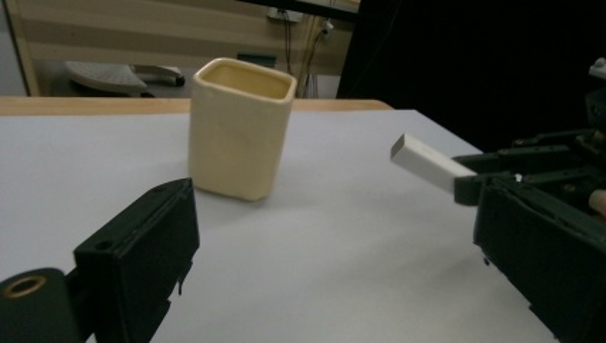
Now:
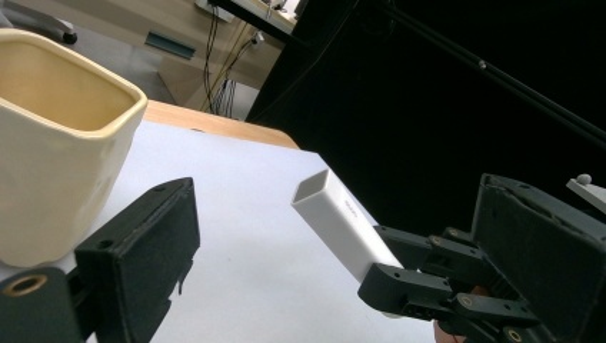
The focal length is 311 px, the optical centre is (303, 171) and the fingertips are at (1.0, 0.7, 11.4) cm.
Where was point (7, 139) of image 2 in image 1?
[243, 113]
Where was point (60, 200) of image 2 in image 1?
[270, 150]
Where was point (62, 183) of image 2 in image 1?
[270, 137]
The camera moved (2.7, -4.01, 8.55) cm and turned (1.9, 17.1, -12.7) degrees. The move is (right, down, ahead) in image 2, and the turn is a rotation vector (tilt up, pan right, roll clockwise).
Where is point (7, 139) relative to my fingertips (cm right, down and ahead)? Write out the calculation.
Match in image 1: (243, 113)
Lens distortion: small
Without the rotation = (243, 113) rotated by (-1.9, -17.1, 12.7) degrees = (155, 94)
Disparity in x = 155 - 7 = 148 px
Pixels from centre = 155 - 303 = -148 px
Depth = (focal length × move right - pixels from centre × move ahead) / disparity = (311 × 2.7 - (-148) × 8.55) / 148 = (839.7 - (-1265.4)) / 148 = 2105.1 / 148 = 14.2 cm
Right of the camera = (x - centre x) × depth / focal length = (7 - 303) × 14.2 / 311 = -13.5 cm
Down from the camera = (y - centre y) × depth / focal length = (139 - 171) × 14.2 / 311 = -1.5 cm
From the fingertips = (right, down, depth) - fingertips = (-13.5, -1.5, 14.2) - (1.0, 0.7, 11.4) = (-14.5, -2.2, 2.8) cm
Would closing now pinch that exact spot? no
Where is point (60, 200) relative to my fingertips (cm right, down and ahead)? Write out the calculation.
Match in image 1: (270, 150)
Lens distortion: small
Without the rotation = (270, 150) rotated by (-1.9, -17.1, 12.7) degrees = (176, 141)
Disparity in x = 176 - 60 = 116 px
Pixels from centre = 176 - 303 = -127 px
Depth = (focal length × move right - pixels from centre × move ahead) / disparity = (311 × 2.7 - (-127) × 8.55) / 116 = (839.7 - (-1085.85)) / 116 = 1925.55 / 116 = 16.6 cm
Right of the camera = (x - centre x) × depth / focal length = (60 - 303) × 16.6 / 311 = -13.0 cm
Down from the camera = (y - centre y) × depth / focal length = (200 - 171) × 16.6 / 311 = 1.5 cm
From the fingertips = (right, down, depth) - fingertips = (-13.0, 1.5, 16.6) - (1.0, 0.7, 11.4) = (-14.0, 0.8, 5.2) cm
Would closing now pinch that exact spot? no
